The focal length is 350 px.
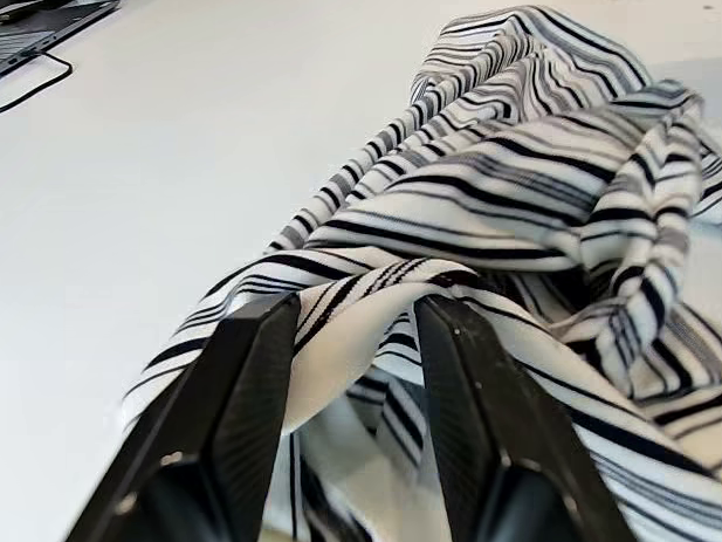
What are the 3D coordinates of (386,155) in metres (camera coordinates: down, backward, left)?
(-0.055, -0.172, -0.012)

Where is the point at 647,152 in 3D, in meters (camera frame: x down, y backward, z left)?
(-0.042, -0.125, -0.102)

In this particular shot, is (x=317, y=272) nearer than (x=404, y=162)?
Yes

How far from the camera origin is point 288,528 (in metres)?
0.099

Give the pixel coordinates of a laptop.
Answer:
(36, 15)

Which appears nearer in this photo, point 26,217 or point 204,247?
point 204,247

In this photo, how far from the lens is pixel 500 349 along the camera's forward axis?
67 mm

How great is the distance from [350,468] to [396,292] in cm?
5.6

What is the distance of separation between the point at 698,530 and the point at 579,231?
80 mm

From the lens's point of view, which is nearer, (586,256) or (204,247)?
(586,256)

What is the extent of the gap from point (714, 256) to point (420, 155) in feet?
0.402

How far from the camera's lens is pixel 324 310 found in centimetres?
9.5

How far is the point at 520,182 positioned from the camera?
11.9 cm

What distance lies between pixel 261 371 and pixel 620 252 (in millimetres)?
109

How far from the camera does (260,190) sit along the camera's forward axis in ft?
0.720

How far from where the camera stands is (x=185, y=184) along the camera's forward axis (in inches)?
9.38

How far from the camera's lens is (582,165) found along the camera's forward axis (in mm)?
120

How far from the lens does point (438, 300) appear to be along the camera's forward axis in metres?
0.087
